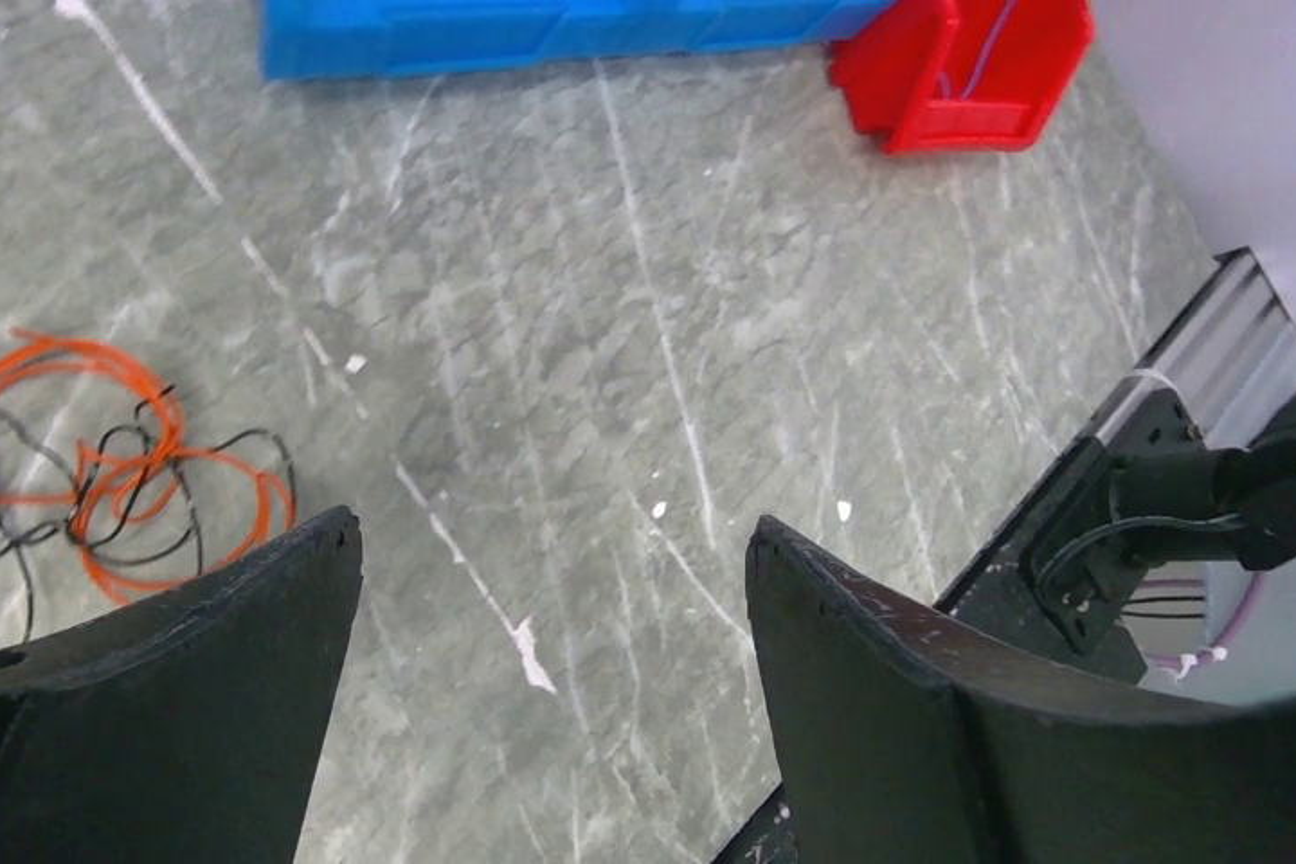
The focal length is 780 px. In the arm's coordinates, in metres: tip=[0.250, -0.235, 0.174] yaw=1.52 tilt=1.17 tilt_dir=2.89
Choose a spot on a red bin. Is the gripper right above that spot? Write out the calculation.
Red bin: pixel (908, 80)
Spot straight below the gripper: (387, 575)
Error right in the picture ≈ 0.233 m
Error up in the picture ≈ 0.254 m
Picture right, in the arm's axes = (cos(yaw), sin(yaw)) = (cos(1.52), sin(1.52)) = (0.051, 0.999)
Picture up, in the arm's axes = (-sin(yaw), cos(yaw)) = (-0.999, 0.051)
Move = error right · picture right + error up · picture up = 0.233 · (0.051, 0.999) + 0.254 · (-0.999, 0.051) = (-0.242, 0.246) m
Goal = tip + move = (0.250, -0.235) + (-0.242, 0.246) = (0.008, 0.011) m
Distance to move = √((-0.242)² + 0.246²) = 0.345 m
Lined up (within 0.02 m)? 0.345 ≥ 0.02, so no
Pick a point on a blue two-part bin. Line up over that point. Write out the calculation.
Blue two-part bin: pixel (330, 36)
Spot straight below the gripper: (387, 575)
Error right in the picture ≈ -0.044 m
Error up in the picture ≈ 0.178 m
Picture right, in the arm's axes = (cos(yaw), sin(yaw)) = (cos(1.52), sin(1.52)) = (0.051, 0.999)
Picture up, in the arm's axes = (-sin(yaw), cos(yaw)) = (-0.999, 0.051)
Move = error right · picture right + error up · picture up = -0.044 · (0.051, 0.999) + 0.178 · (-0.999, 0.051) = (-0.180, -0.035) m
Goal = tip + move = (0.250, -0.235) + (-0.180, -0.035) = (0.070, -0.270) m
Distance to move = √((-0.180)² + (-0.035)²) = 0.183 m
Lined up before the move (within 0.02 m)? 0.183 ≥ 0.02, so no
